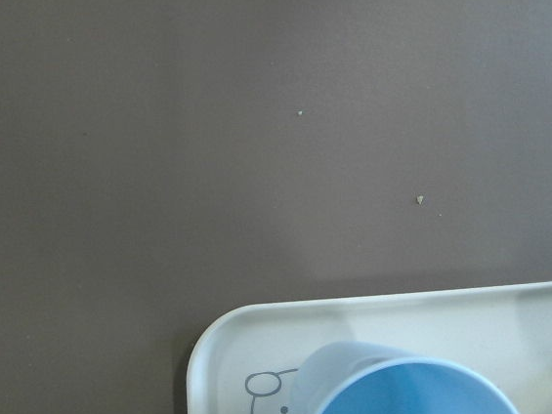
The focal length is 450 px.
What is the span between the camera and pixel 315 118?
25.1 cm

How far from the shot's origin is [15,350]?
0.678 feet

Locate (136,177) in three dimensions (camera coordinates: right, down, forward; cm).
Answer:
(-7.0, -1.5, 22.6)

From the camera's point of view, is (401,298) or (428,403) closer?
(428,403)

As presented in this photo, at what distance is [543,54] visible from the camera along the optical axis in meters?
0.29

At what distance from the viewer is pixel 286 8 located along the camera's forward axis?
25.3cm

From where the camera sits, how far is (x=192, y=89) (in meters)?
0.24

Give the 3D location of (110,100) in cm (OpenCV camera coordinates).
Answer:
(-8.3, -5.4, 22.7)

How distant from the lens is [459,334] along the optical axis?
25.6cm

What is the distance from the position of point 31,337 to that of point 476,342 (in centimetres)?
23.3

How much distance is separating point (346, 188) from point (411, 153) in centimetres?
4.5

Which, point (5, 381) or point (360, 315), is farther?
point (360, 315)

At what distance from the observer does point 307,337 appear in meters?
0.24

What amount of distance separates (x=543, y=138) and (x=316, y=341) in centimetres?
18.6

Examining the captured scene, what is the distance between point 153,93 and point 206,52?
3.6 cm

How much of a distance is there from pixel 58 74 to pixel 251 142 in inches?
3.99

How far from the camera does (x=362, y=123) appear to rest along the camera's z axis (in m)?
0.26

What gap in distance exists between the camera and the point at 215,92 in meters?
0.24

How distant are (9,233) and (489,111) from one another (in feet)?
0.89

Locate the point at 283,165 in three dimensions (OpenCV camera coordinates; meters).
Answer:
(0.004, -0.022, 0.244)
